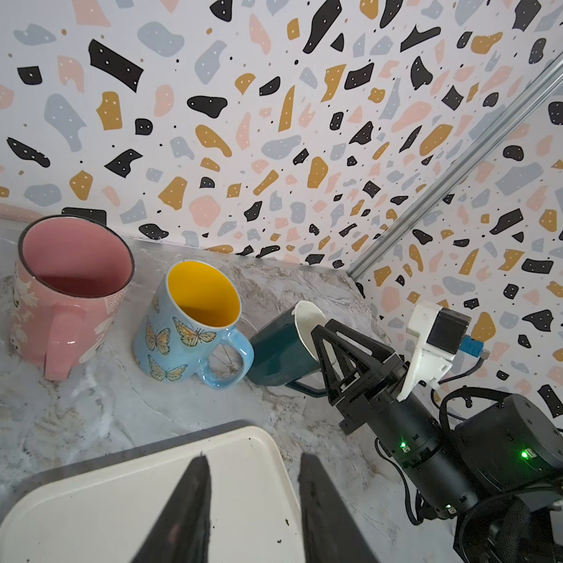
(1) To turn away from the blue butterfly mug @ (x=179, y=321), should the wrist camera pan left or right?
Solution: Right.
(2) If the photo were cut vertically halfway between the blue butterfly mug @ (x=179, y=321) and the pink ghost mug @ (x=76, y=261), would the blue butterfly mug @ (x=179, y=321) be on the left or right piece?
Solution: Right.
